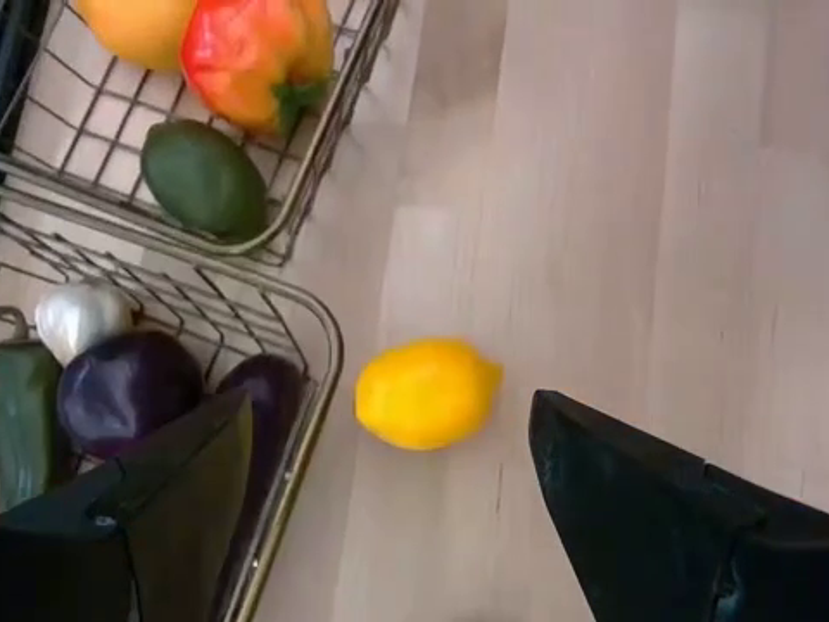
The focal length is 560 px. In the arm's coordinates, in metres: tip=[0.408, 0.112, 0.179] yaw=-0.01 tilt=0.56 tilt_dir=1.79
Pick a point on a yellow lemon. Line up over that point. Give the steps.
Yellow lemon: pixel (427, 386)
Spot straight below the gripper: (414, 421)
Gap right in the picture: about 0.007 m
Gap up in the picture: about 0.015 m
Picture right, in the arm's axes = (cos(yaw), sin(yaw)) = (cos(-0.01), sin(-0.01)) = (1.000, -0.010)
Picture up, in the arm's axes = (-sin(yaw), cos(yaw)) = (0.010, 1.000)
Move = gap right * picture right + gap up * picture up = 0.007 * (1.000, -0.010) + 0.015 * (0.010, 1.000) = (0.007, 0.015) m
Target = tip + move = (0.408, 0.112) + (0.007, 0.015) = (0.415, 0.127) m
Distance to move = sqrt(0.007^2 + 0.015^2) = 0.017 m
Lined up before the move (within 0.02 m)? 0.017 < 0.02, so yes
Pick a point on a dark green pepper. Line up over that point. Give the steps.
Dark green pepper: pixel (26, 441)
Spot straight below the gripper: (414, 421)
Gap right in the picture: about -0.192 m
Gap up in the picture: about -0.010 m
Picture right, in the arm's axes = (cos(yaw), sin(yaw)) = (cos(-0.01), sin(-0.01)) = (1.000, -0.010)
Picture up, in the arm's axes = (-sin(yaw), cos(yaw)) = (0.010, 1.000)
Move = gap right * picture right + gap up * picture up = -0.192 * (1.000, -0.010) + (-0.010) * (0.010, 1.000) = (-0.192, -0.008) m
Target = tip + move = (0.408, 0.112) + (-0.192, -0.008) = (0.216, 0.104) m
Distance to move = sqrt((-0.192)^2 + (-0.008)^2) = 0.192 m
Lined up before the move (within 0.02 m)? 0.192 >= 0.02, so no
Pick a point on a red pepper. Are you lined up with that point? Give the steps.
Red pepper: pixel (258, 42)
Spot straight below the gripper: (414, 421)
Gap right in the picture: about -0.067 m
Gap up in the picture: about 0.172 m
Picture right, in the arm's axes = (cos(yaw), sin(yaw)) = (cos(-0.01), sin(-0.01)) = (1.000, -0.010)
Picture up, in the arm's axes = (-sin(yaw), cos(yaw)) = (0.010, 1.000)
Move = gap right * picture right + gap up * picture up = -0.067 * (1.000, -0.010) + 0.172 * (0.010, 1.000) = (-0.065, 0.173) m
Target = tip + move = (0.408, 0.112) + (-0.065, 0.173) = (0.343, 0.285) m
Distance to move = sqrt((-0.065)^2 + 0.173^2) = 0.185 m
Lined up (within 0.02 m)? 0.185 >= 0.02, so no
